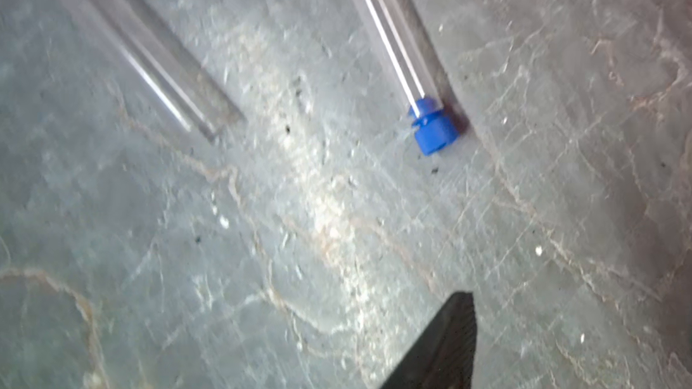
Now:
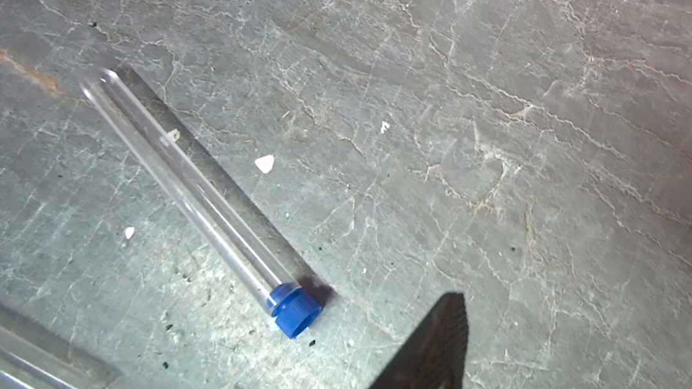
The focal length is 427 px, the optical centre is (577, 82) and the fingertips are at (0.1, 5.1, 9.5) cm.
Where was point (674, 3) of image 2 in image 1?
out of view
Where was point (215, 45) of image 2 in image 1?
out of view
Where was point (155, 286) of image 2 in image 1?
[294, 44]
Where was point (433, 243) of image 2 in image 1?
[582, 123]
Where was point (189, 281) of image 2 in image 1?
[327, 54]
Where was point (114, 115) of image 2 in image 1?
out of view
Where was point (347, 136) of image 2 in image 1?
out of view
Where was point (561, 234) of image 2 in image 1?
out of view
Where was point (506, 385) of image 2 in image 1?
[616, 298]
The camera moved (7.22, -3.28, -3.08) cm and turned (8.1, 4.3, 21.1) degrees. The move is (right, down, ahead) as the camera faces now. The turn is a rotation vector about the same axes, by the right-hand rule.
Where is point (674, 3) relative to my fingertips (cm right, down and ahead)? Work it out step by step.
Match in image 1: out of view, so can't triangulate
Estimated depth: about 26.5 cm
Right of the camera: about 6.0 cm
Down from the camera: about -4.6 cm
From the fingertips = (right, down, depth) - fingertips = (6.0, -4.6, 26.5) - (0.1, 5.1, 9.5) = (5.9, -9.7, 17.0) cm
Between the fingers? no
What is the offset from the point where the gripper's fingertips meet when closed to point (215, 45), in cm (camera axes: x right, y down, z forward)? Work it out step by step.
Match in image 1: out of view, so can't triangulate
Estimated depth: about 23.2 cm
Right of the camera = (x - centre x) * depth / focal length = (215 - 577) * 23.2 / 427 = -19.7 cm
Down from the camera = (y - centre y) * depth / focal length = (45 - 82) * 23.2 / 427 = -2.0 cm
From the fingertips = (right, down, depth) - fingertips = (-19.7, -2.0, 23.2) - (0.1, 5.1, 9.5) = (-19.8, -7.1, 13.7) cm
Between the fingers? no
